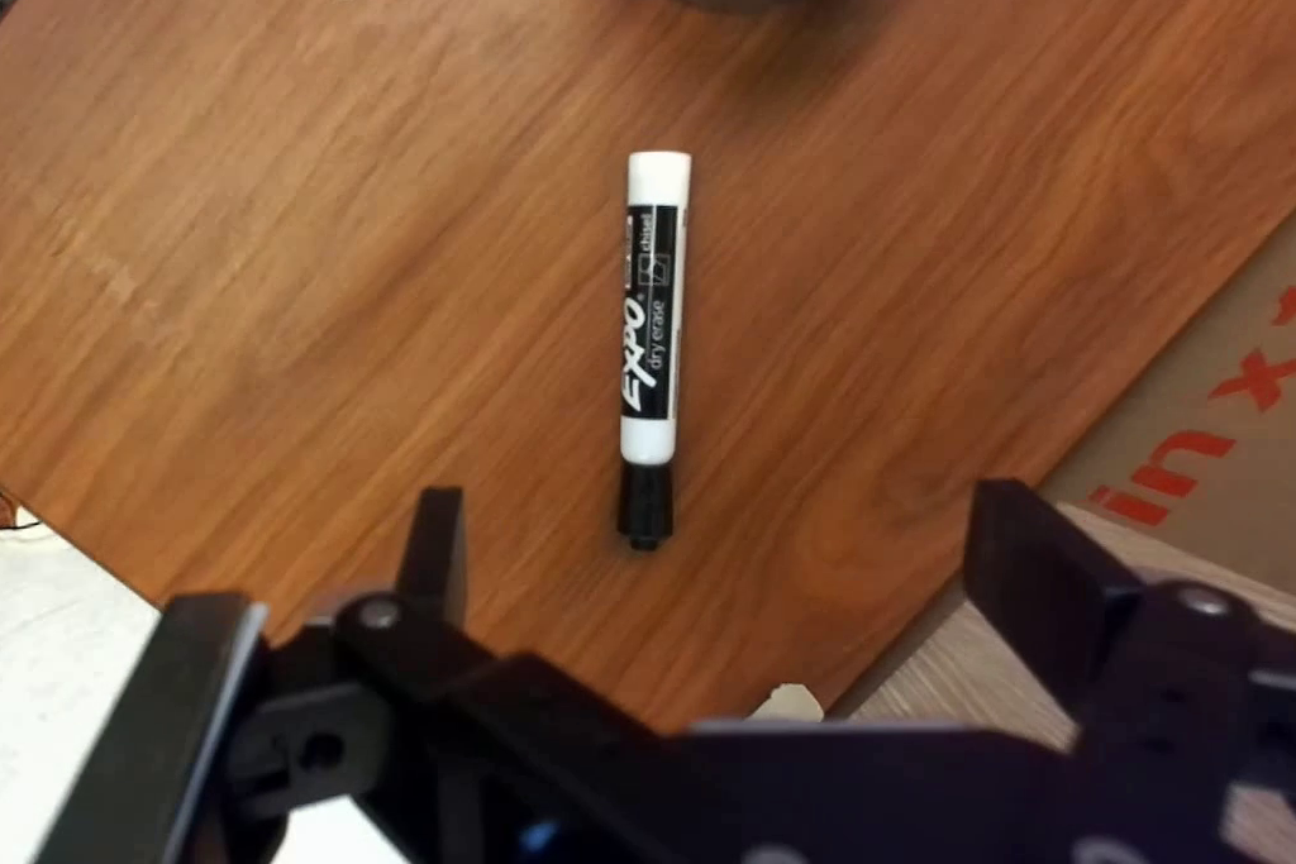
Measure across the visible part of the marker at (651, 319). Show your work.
Physical span ≈ 11.9 cm
Edge pixels: (640, 549), (660, 151)
Apparent span = √((660 − 640)² + (549 − 151)²) = 399 px
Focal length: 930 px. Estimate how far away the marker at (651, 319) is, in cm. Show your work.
Depth = focal length × physical span ÷ apparent span = 930 × 11.9 ÷ 399 = 27.7 cm
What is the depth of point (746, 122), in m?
0.28
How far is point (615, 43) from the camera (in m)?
0.28
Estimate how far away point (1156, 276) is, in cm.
28.4
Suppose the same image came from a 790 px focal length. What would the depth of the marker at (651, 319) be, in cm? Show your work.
Depth = focal length × physical span ÷ apparent span = 790 × 11.9 ÷ 399 = 23.6 cm
